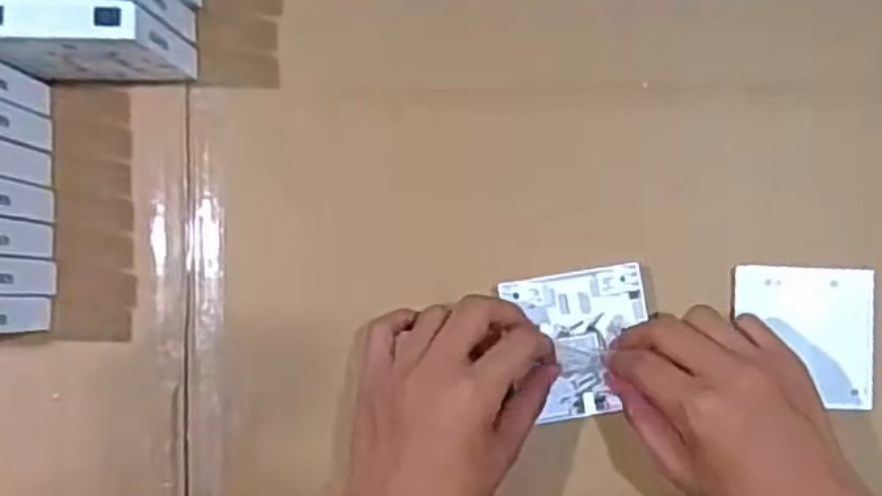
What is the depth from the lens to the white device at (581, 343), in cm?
49.6
